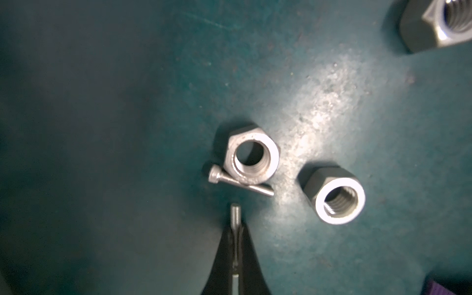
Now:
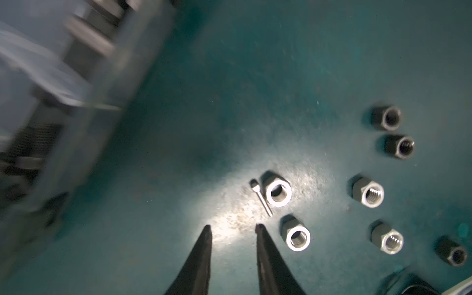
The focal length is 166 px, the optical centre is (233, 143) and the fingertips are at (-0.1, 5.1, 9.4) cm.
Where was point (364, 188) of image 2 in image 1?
[432, 11]
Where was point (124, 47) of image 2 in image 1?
out of view
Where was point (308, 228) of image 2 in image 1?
[350, 170]
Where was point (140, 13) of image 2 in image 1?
out of view
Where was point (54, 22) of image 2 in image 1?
out of view
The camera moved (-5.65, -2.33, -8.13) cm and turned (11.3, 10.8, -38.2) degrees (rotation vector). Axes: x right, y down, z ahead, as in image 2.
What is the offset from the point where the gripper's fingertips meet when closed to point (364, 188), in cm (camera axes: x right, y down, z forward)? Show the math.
Match in image 1: (432, 11)
Lens distortion: small, but non-square pixels can throw off triangulation
Estimated depth ≈ 15.8 cm
Right of the camera ≈ 12.6 cm
Down from the camera ≈ 4.1 cm
From the fingertips = (right, down, depth) - fingertips = (12.6, 4.1, 15.8) - (-0.1, 5.1, 9.4) = (12.7, -1.0, 6.4) cm
Between the fingers? no
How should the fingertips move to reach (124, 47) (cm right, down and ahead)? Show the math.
Match in image 1: out of view, so can't triangulate
Estimated depth ≈ 9.8 cm
Right of the camera ≈ -6.4 cm
Down from the camera ≈ -5.3 cm
From the fingertips = (right, down, depth) - fingertips = (-6.4, -5.3, 9.8) - (-0.1, 5.1, 9.4) = (-6.3, -10.4, 0.4) cm
Between the fingers? no
